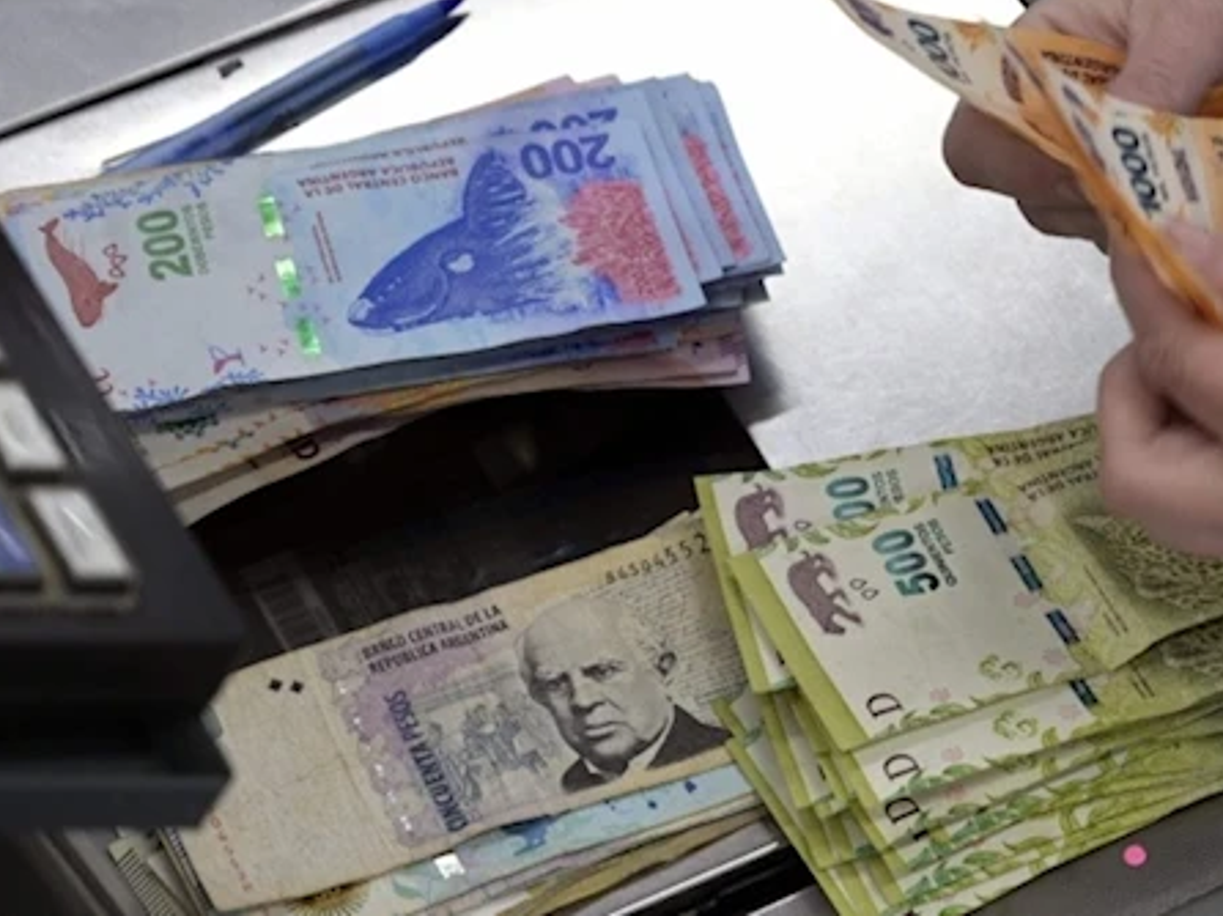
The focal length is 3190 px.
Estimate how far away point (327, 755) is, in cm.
68.8
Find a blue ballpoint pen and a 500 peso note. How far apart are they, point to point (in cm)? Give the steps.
Blue ballpoint pen: at (303, 89), depth ≈ 81.1 cm
500 peso note: at (867, 492), depth ≈ 71.9 cm
Difference across the image ≈ 17.4 cm
Depth difference = 81.1 − 71.9 = 9.2 cm
Straight-line distance = √(difference across the image² + depth difference²) = √(17.4² + 9.2²) = 19.7 cm
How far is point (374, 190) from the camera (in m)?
0.757
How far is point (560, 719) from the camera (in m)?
0.695
